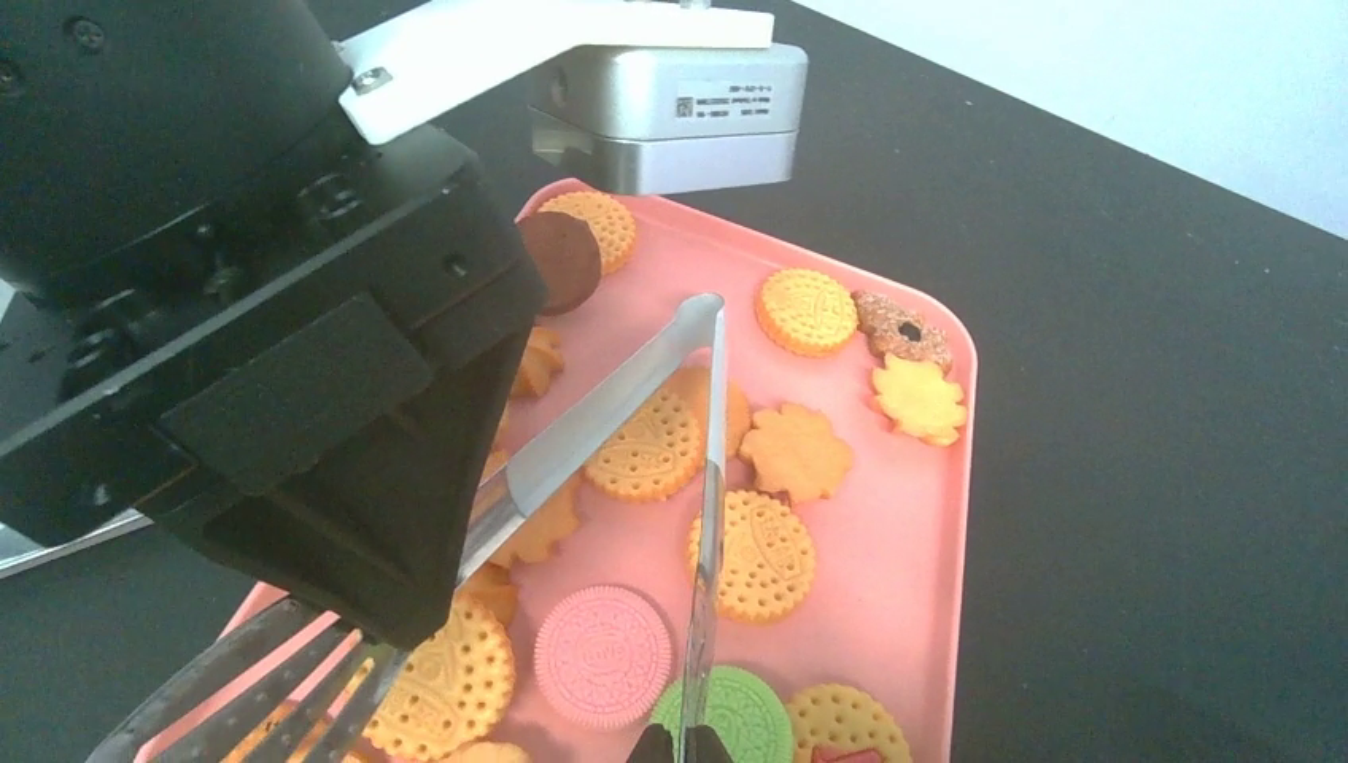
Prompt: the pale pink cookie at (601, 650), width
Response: 1.7 inches

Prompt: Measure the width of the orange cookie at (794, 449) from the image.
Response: 1.6 inches

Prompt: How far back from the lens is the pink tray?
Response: 9.5 inches

